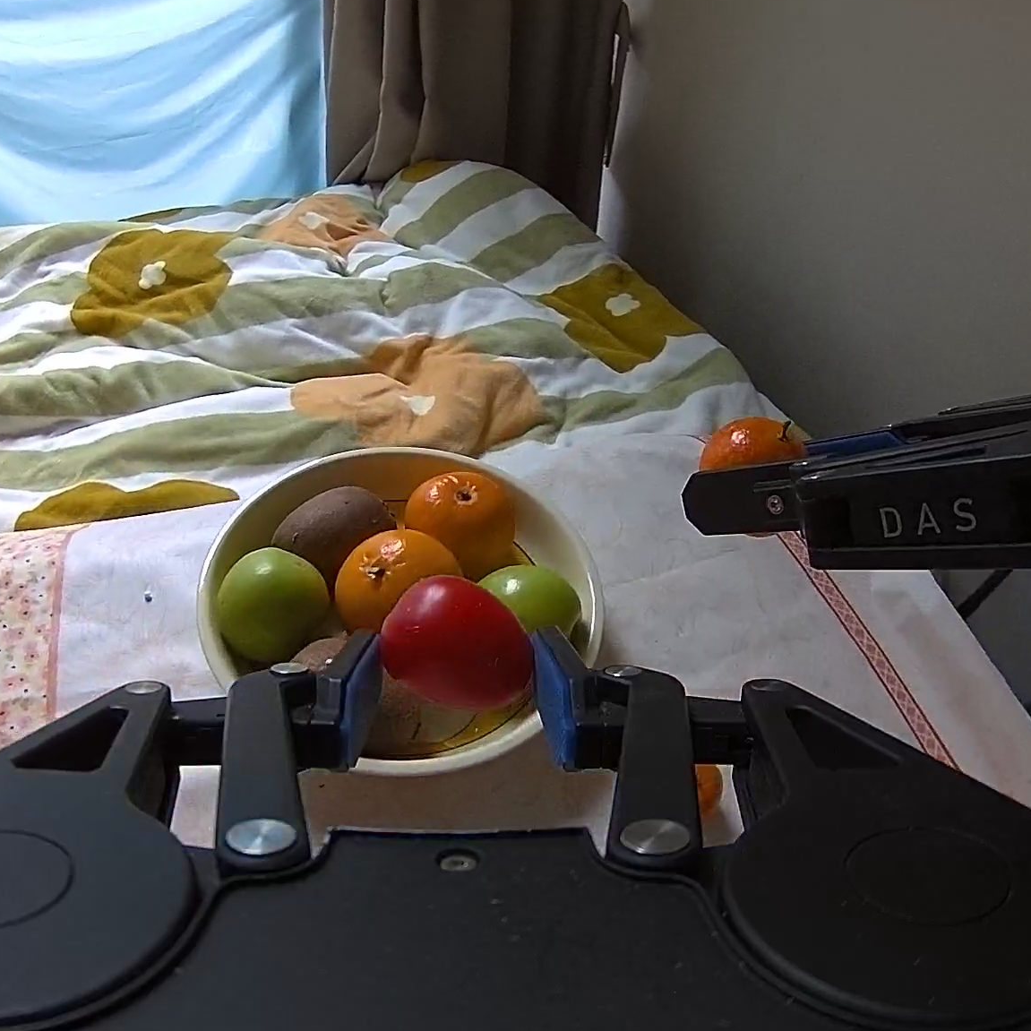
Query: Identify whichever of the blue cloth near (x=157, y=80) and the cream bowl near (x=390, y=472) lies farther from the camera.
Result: The blue cloth
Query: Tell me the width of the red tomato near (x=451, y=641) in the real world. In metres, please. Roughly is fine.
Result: 0.03 metres
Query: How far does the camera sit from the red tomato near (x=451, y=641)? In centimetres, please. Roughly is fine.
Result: 14 centimetres
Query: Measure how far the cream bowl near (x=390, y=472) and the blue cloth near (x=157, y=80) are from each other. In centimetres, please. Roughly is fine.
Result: 126 centimetres
